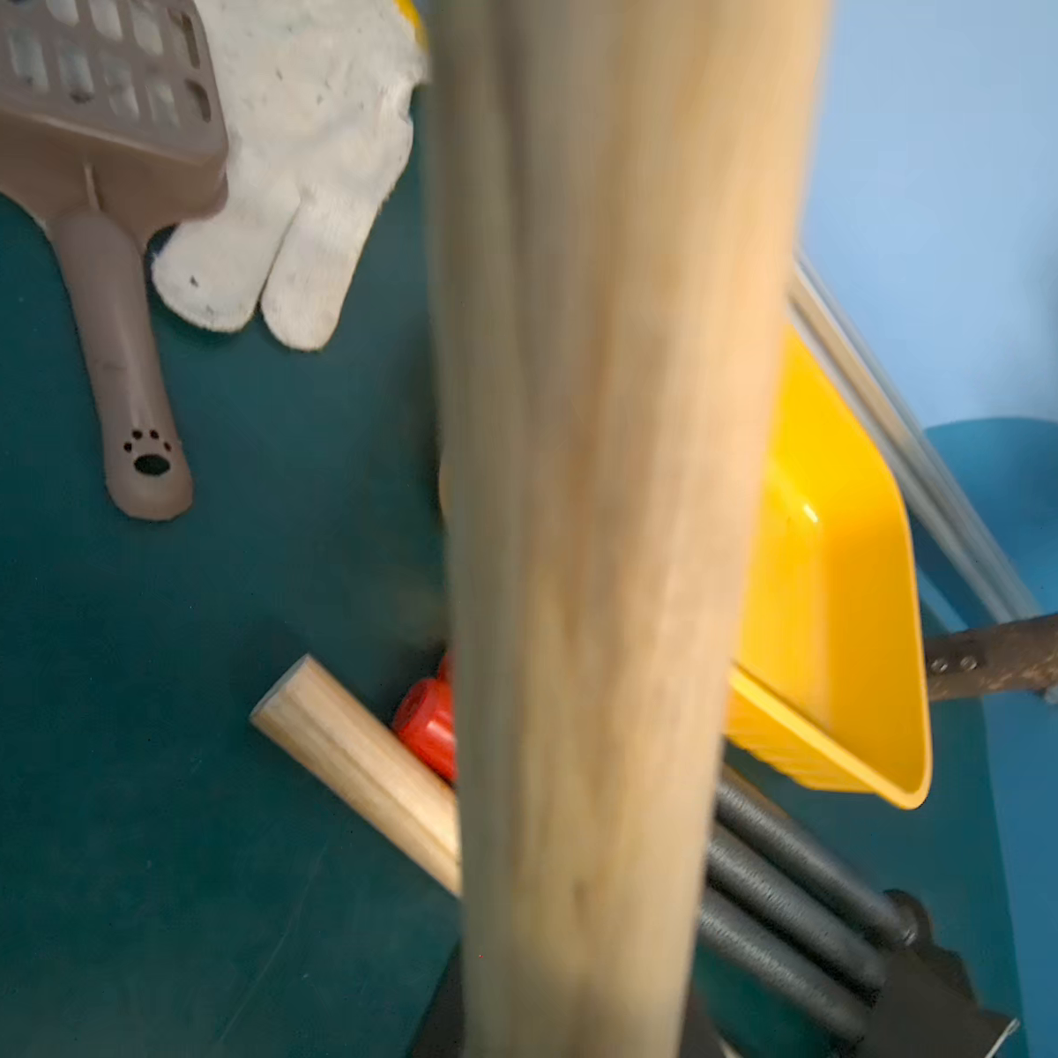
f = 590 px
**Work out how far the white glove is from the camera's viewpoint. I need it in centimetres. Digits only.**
24.5

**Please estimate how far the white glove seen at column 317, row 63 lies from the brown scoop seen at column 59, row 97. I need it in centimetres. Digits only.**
11.7

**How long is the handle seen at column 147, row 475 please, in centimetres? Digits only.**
8.8

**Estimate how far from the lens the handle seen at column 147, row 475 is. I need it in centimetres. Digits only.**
17.4

